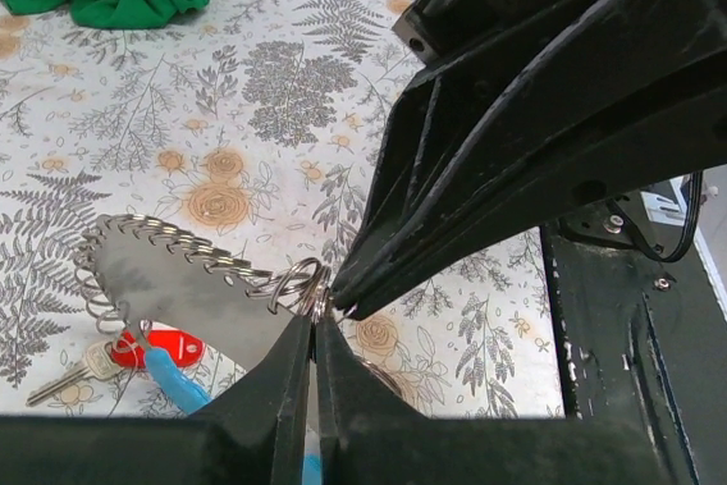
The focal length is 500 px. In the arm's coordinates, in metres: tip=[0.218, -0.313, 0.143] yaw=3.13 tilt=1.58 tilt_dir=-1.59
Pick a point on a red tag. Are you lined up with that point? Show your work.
Red tag: at (184, 348)
Where the gripper would land, going straight down: (282, 465)
Offset right in the image ~ -0.057 m
Offset up in the image ~ 0.057 m
Image right, in the arm's axes = (cos(yaw), sin(yaw)) = (cos(3.13), sin(3.13)) = (-1.000, 0.012)
Image up, in the arm's axes = (-sin(yaw), cos(yaw)) = (-0.012, -1.000)
Move = offset right * image right + offset up * image up = -0.057 * (-1.000, 0.012) + 0.057 * (-0.012, -1.000) = (0.056, -0.058) m
Target = tip + move = (0.218, -0.313) + (0.056, -0.058) = (0.274, -0.371) m
Distance to move = sqrt(0.056**2 + (-0.058)**2) = 0.081 m
Lined up (within 0.02 m)? 0.081 >= 0.02, so no
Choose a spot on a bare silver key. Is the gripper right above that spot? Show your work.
Bare silver key: at (96, 365)
Where the gripper would land, going straight down: (282, 465)
Offset right in the image ~ -0.103 m
Offset up in the image ~ 0.048 m
Image right, in the arm's axes = (cos(yaw), sin(yaw)) = (cos(3.13), sin(3.13)) = (-1.000, 0.012)
Image up, in the arm's axes = (-sin(yaw), cos(yaw)) = (-0.012, -1.000)
Move = offset right * image right + offset up * image up = -0.103 * (-1.000, 0.012) + 0.048 * (-0.012, -1.000) = (0.102, -0.049) m
Target = tip + move = (0.218, -0.313) + (0.102, -0.049) = (0.320, -0.362) m
Distance to move = sqrt(0.102**2 + (-0.049)**2) = 0.113 m
Lined up (within 0.02 m)? 0.113 >= 0.02, so no
